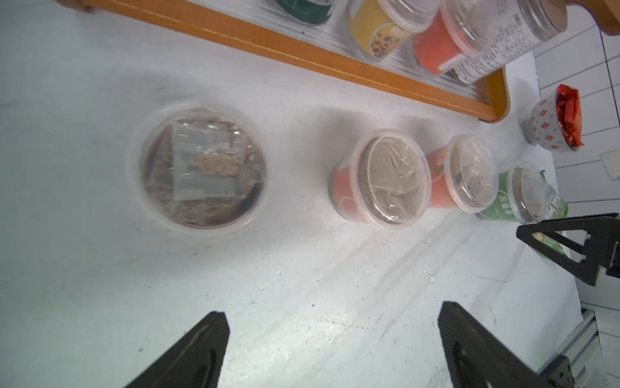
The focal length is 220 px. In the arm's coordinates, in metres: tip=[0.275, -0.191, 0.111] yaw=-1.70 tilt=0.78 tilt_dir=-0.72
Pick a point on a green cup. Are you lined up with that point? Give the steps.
Green cup: at (518, 192)
Going straight down, the gripper lands at: (262, 278)
Offset right in the image ≈ 0.294 m
Offset up in the image ≈ 0.078 m
Image right, in the arm's axes = (cos(yaw), sin(yaw)) = (cos(-1.70), sin(-1.70)) = (-0.129, -0.992)
Image up, in the arm's axes = (-sin(yaw), cos(yaw)) = (0.992, -0.129)
Move = offset right · image right + offset up · image up = 0.294 · (-0.129, -0.992) + 0.078 · (0.992, -0.129) = (0.039, -0.302) m
Goal = tip + move = (0.275, -0.191) + (0.039, -0.302) = (0.314, -0.493) m
Length of the move = √(0.039² + (-0.302)²) = 0.305 m
Lined up (within 0.02 m)? 0.305 ≥ 0.02, so no
